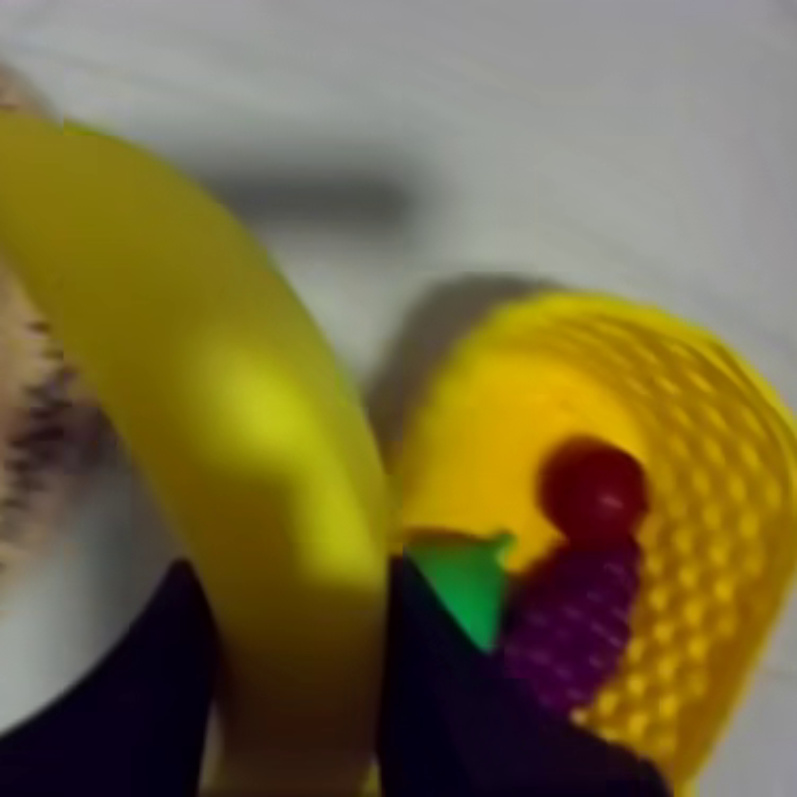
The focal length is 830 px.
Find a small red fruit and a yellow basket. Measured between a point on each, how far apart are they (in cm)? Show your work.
Small red fruit: pixel (590, 480), depth ≈ 34.3 cm
Yellow basket: pixel (579, 363), depth ≈ 36.1 cm
Offset across the image ≈ 5.1 cm
Depth offset = 36.1 − 34.3 = 1.8 cm
Total distance = √(offset across the image² + depth offset²) = √(5.1² + 1.8²) = 5.4 cm
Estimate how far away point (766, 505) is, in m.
0.32
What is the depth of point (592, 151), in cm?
37.1
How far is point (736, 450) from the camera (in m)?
0.33
